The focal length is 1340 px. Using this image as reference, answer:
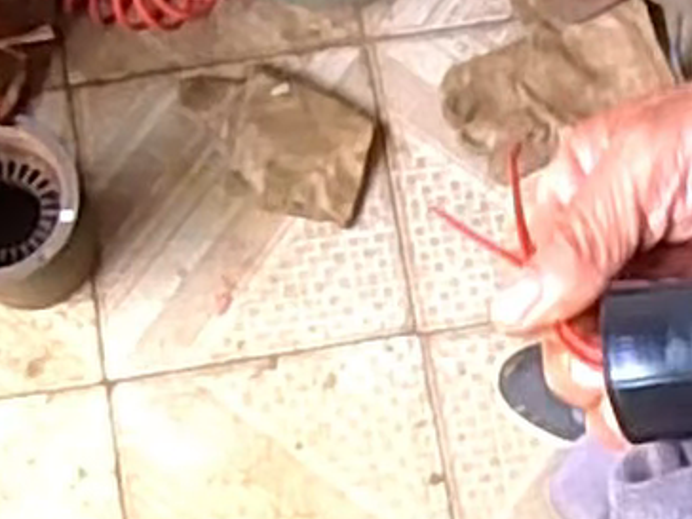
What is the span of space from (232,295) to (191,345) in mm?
63

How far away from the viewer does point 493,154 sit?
4.335ft

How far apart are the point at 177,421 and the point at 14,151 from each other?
29.9cm

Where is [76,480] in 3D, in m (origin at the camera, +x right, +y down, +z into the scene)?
(-0.255, 0.208, 1.262)

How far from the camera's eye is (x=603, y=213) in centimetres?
36.3

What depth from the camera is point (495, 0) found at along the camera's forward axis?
4.570 feet

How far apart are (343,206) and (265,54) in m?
0.18

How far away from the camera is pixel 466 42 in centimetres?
138.4

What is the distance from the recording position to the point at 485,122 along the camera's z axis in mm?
1334

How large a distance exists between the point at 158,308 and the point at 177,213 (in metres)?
0.10

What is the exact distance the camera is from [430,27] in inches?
54.35

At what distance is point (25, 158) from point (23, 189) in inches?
1.34

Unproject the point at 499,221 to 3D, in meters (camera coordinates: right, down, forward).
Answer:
(0.149, -0.037, 1.318)

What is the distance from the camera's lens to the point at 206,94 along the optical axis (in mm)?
1348

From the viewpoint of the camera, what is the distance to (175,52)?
1.37 metres

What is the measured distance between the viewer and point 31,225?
118.6 cm

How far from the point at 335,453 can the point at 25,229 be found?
14.12 inches

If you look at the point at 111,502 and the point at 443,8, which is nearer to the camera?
the point at 111,502

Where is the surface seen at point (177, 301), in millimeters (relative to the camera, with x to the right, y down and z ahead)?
(-165, 41, 1307)
